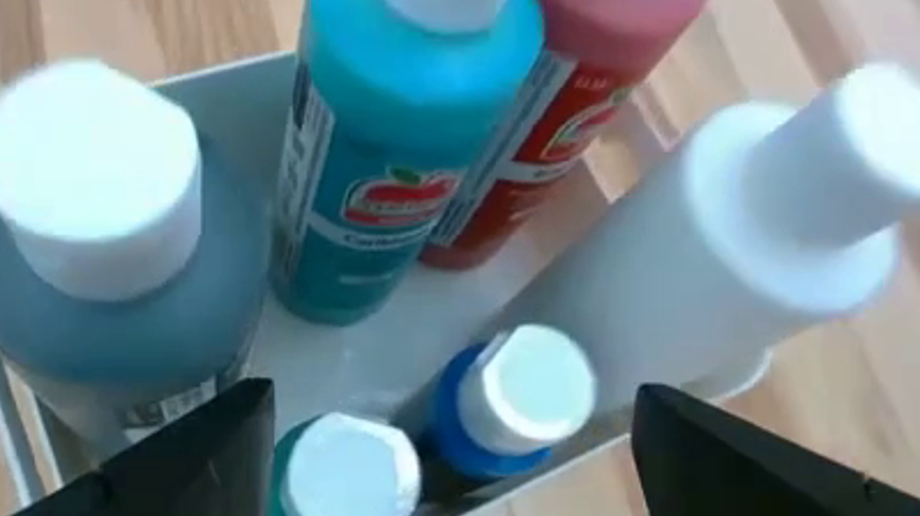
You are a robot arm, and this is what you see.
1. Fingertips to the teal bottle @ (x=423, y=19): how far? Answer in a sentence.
The gap from the gripper tips to the teal bottle @ (x=423, y=19) is around 79 mm.
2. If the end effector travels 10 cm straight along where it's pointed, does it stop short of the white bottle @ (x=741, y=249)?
no
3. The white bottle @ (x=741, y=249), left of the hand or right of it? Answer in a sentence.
For alignment with the white bottle @ (x=741, y=249), the direction of travel is right.
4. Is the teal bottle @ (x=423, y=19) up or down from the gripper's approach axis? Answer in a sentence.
In the end effector's frame, the vertical direction toward the teal bottle @ (x=423, y=19) is up.
